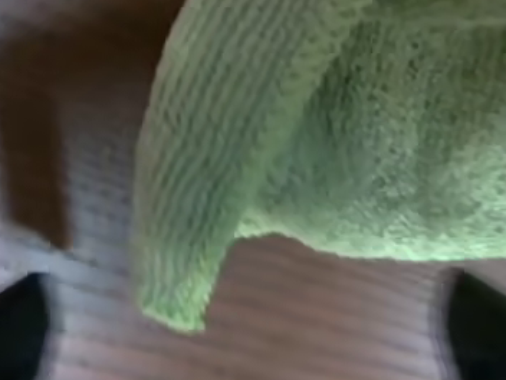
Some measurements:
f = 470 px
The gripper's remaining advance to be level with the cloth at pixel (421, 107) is 31 millimetres.
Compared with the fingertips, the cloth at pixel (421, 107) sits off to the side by 45 millimetres right.
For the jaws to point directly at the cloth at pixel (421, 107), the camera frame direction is up.
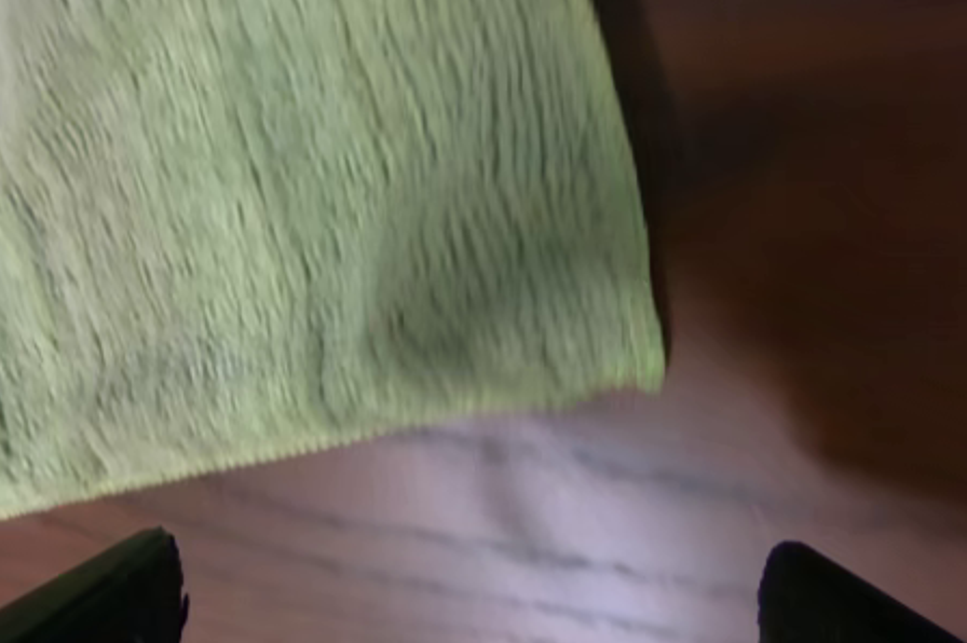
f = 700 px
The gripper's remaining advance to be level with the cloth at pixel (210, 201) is 72 millimetres.
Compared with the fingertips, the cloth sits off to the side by 54 millimetres left.
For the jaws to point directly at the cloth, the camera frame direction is up.
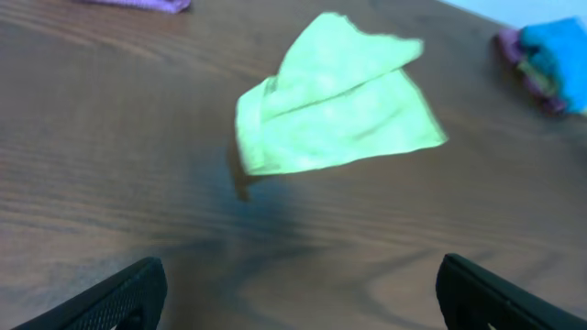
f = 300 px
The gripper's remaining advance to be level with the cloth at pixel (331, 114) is 264 millimetres.
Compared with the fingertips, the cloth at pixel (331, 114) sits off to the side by 42 millimetres right.
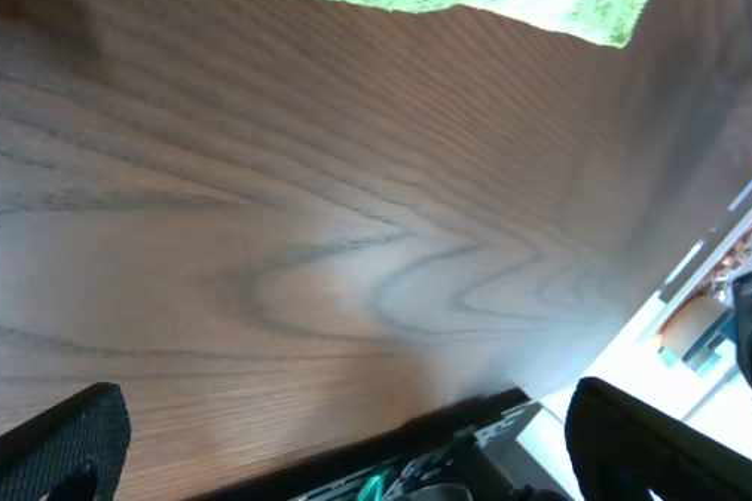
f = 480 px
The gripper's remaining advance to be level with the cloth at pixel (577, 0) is 176 millimetres.
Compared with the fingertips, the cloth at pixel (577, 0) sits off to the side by 111 millimetres right.
